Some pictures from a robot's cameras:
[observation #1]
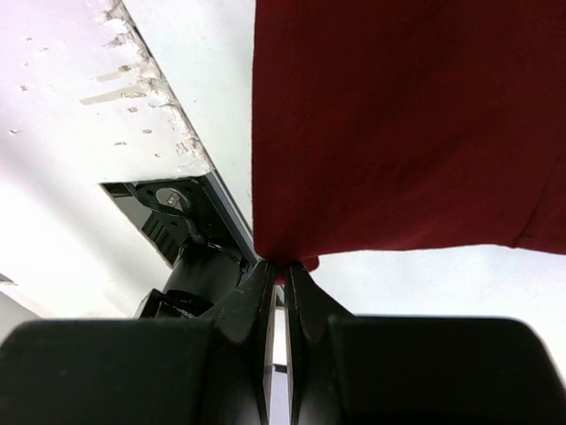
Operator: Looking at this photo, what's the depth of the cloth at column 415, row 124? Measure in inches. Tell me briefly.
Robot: Estimated at 7.3 inches.
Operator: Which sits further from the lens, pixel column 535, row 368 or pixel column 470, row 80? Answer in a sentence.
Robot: Pixel column 470, row 80 is farther.
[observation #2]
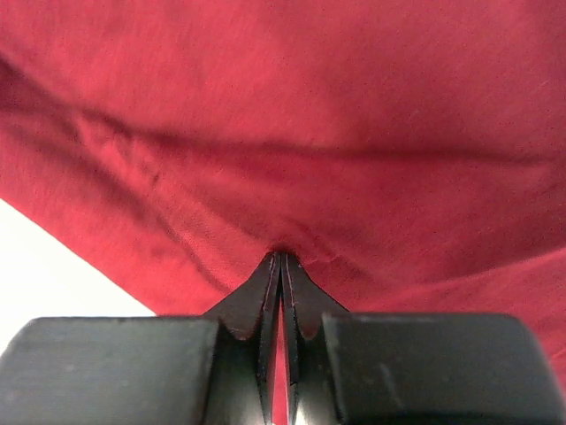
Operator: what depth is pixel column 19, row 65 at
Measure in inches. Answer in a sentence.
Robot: The camera is 5.0 inches from pixel column 19, row 65.
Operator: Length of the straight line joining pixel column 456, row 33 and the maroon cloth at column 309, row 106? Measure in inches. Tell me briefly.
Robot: Straight line: 1.9 inches.
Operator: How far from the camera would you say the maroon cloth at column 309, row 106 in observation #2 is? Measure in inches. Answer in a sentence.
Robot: That's 4.8 inches.
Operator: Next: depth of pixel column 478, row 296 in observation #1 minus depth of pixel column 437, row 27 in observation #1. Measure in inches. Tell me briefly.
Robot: By about 5.8 inches.
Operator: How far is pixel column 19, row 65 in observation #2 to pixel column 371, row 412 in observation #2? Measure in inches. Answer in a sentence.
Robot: I get 6.3 inches.
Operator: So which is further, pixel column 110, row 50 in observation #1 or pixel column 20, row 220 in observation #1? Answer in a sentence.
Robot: The more distant is pixel column 20, row 220 in observation #1.
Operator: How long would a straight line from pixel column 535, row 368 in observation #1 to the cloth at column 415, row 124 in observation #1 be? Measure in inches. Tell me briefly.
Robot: roughly 6.9 inches
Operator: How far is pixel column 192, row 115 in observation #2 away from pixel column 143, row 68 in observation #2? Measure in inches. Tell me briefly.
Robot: Estimated: 0.9 inches.
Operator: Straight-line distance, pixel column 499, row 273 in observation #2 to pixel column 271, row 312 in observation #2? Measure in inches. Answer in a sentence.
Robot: I get 4.2 inches.
